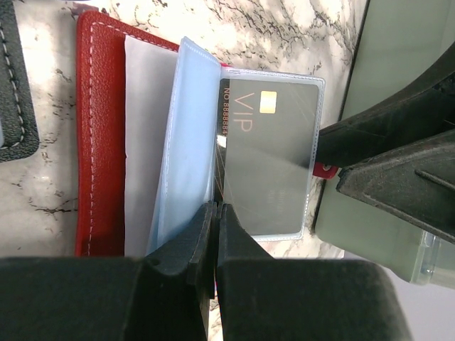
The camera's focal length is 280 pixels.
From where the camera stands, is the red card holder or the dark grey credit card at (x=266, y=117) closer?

red card holder

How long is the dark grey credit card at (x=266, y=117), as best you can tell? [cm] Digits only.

8.5

